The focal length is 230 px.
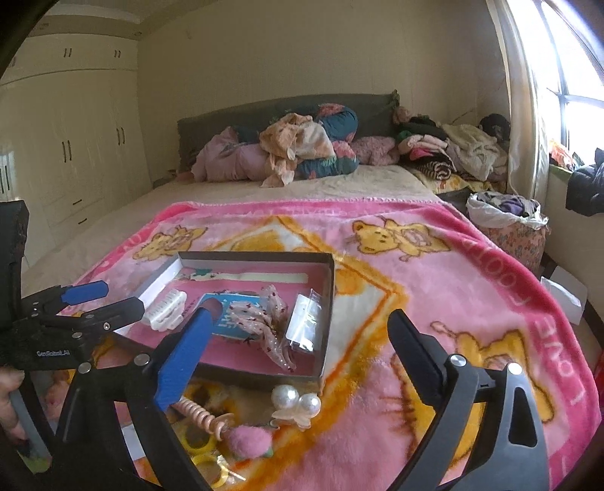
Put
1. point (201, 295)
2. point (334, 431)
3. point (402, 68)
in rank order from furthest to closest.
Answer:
1. point (402, 68)
2. point (201, 295)
3. point (334, 431)

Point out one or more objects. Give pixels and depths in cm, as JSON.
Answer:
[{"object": "pink blanket", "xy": [433, 286], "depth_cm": 31.5}, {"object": "bed", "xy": [264, 192], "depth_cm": 98.7}]

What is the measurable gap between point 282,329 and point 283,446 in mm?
127

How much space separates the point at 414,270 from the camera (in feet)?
1.18

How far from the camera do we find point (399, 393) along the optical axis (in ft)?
0.58

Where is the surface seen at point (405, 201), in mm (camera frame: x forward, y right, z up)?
(668, 334, 147)

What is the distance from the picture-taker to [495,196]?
41.74 inches

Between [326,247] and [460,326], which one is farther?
[326,247]

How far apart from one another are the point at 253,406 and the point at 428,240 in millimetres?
458

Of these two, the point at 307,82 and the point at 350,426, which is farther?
the point at 307,82

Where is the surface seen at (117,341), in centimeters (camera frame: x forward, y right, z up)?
(22.6, -25.0, -12.8)

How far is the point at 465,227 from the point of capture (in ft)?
1.53

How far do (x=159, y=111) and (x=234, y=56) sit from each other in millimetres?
1116

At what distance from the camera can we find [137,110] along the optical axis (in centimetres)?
202.2

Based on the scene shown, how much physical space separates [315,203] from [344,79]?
1.78 m

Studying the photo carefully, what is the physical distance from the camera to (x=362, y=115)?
5.477ft

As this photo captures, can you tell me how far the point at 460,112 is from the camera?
5.105 ft

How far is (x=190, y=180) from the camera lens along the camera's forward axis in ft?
5.41
